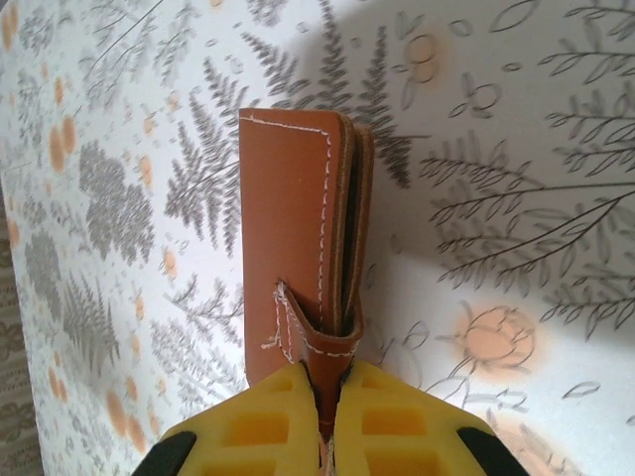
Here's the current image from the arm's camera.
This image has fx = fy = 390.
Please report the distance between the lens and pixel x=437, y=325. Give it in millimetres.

118 millimetres

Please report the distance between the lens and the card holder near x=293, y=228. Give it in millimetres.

94 millimetres

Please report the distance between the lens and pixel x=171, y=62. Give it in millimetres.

198 millimetres

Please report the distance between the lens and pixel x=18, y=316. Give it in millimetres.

630 millimetres

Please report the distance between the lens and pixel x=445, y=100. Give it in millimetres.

106 millimetres

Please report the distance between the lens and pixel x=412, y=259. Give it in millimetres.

120 millimetres

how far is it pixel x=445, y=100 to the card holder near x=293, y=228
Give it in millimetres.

56 millimetres

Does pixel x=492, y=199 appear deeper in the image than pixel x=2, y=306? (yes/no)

No

